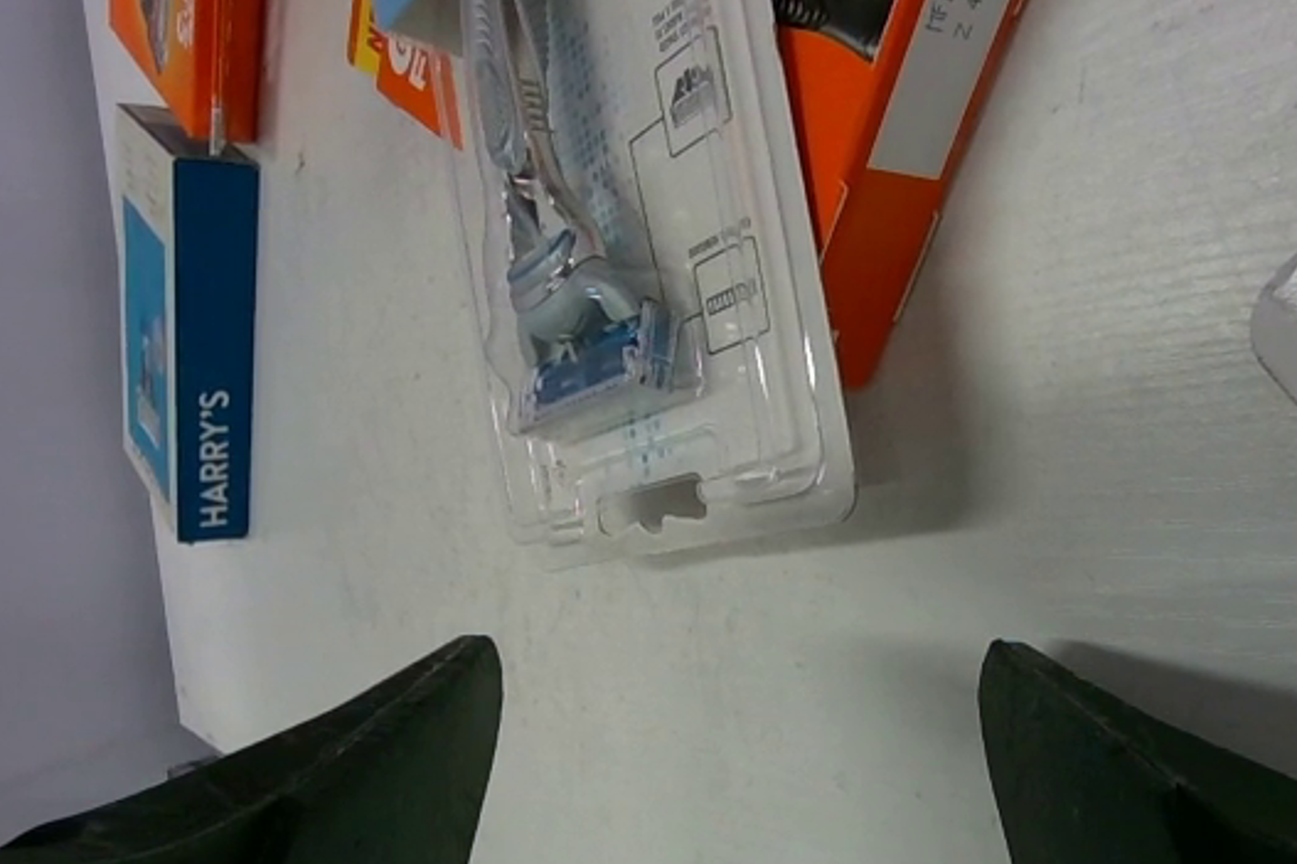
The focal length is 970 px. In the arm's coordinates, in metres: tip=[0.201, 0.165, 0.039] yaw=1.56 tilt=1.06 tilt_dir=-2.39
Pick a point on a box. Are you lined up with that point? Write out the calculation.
Box: pixel (190, 203)
Where the gripper would land if lowered vertically: (893, 600)
Gap right in the image ≈ -0.368 m
Gap up in the image ≈ 0.102 m
Image right, in the arm's axes = (cos(yaw), sin(yaw)) = (cos(1.56), sin(1.56)) = (0.011, 1.000)
Image up, in the arm's axes = (-sin(yaw), cos(yaw)) = (-1.000, 0.011)
Move = gap right · image right + gap up · image up = -0.368 · (0.011, 1.000) + 0.102 · (-1.000, 0.011) = (-0.106, -0.367) m
Target = tip + move = (0.201, 0.165) + (-0.106, -0.367) = (0.095, -0.202) m
Length of the move = √((-0.106)² + (-0.367)²) = 0.382 m
Lined up (within 0.02 m)? 0.382 ≥ 0.02, so no
